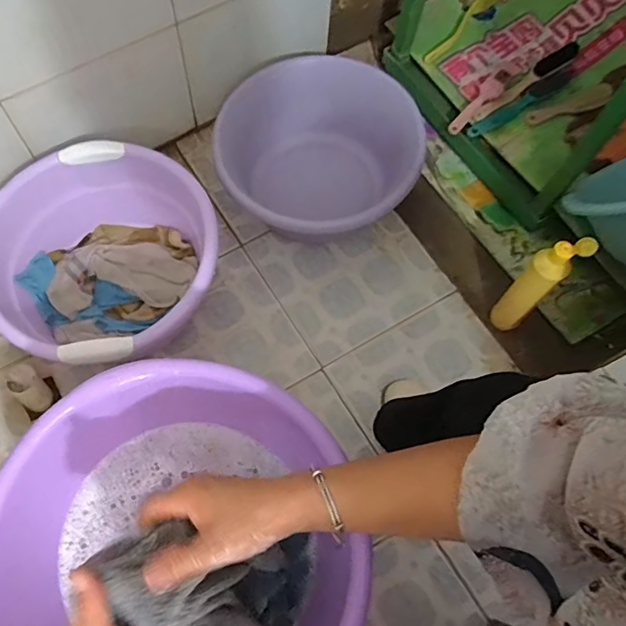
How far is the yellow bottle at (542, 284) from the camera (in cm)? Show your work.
Endpoints: (492, 325), (588, 237)
Actual size ~ 20.6 cm
Size in pixels = sqrt((588 - 492)**2 + (325 - 237)**2) = 130 px
Focal length ~ 530 px
Depth = focal length * actual size / size in pixels = 530 * 20.6 / 130 = 84.0 cm
